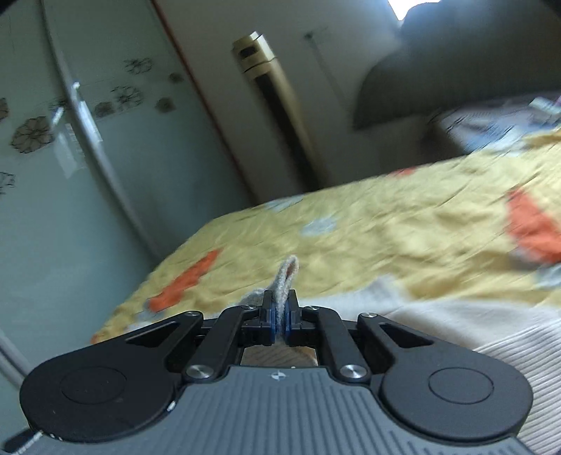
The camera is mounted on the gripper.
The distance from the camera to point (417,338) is 7.0 cm.
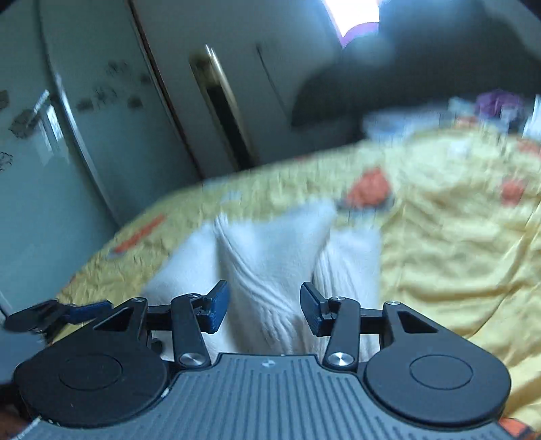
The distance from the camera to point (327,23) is 104.6 cm.
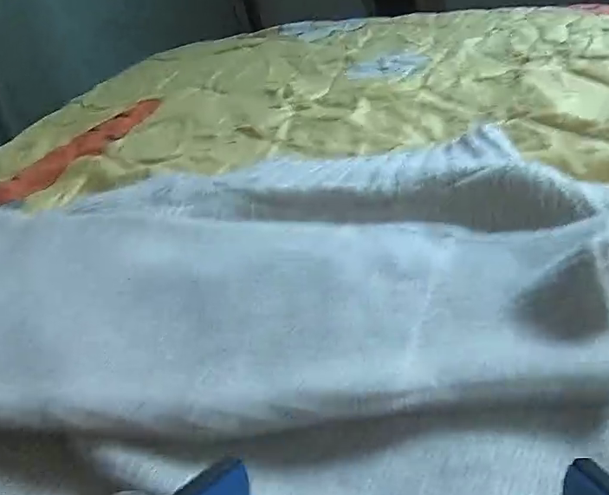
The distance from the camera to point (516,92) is 40.1 cm.
